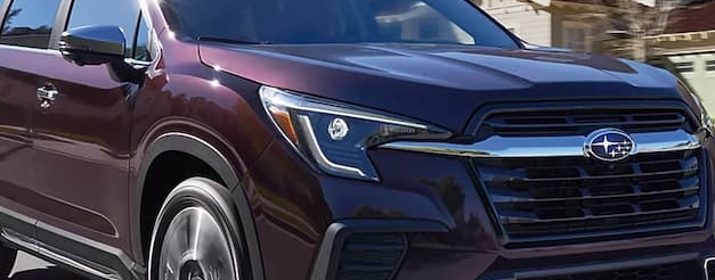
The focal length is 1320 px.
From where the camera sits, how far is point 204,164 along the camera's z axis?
4.51 meters

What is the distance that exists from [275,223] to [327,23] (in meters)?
1.52

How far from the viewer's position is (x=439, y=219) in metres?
3.92

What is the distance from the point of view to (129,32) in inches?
205

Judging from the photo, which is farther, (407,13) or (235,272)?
(407,13)

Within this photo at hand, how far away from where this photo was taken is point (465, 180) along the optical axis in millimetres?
3960

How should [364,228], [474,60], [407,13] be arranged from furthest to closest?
[407,13] > [474,60] > [364,228]

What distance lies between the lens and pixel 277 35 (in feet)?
17.0

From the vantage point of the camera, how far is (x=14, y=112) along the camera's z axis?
606 cm

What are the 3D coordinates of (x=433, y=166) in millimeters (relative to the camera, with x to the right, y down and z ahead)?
(229, 80, 3950)

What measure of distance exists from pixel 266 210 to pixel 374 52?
864 millimetres

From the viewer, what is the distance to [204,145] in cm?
438

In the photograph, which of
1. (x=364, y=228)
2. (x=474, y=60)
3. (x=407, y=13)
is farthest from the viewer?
(x=407, y=13)

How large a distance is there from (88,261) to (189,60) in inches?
46.2

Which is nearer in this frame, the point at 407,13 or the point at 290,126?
the point at 290,126

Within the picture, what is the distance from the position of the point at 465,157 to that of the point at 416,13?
6.22 feet

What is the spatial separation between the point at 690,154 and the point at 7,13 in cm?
369

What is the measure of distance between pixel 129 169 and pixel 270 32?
78 cm

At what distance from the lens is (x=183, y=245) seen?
183 inches

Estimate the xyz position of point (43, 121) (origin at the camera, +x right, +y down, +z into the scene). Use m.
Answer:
(-1.34, -0.08, 5.68)

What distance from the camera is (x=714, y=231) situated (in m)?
4.45

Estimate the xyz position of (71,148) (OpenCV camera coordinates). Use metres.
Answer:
(-1.16, 0.03, 5.42)

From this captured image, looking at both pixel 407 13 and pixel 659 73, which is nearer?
pixel 659 73
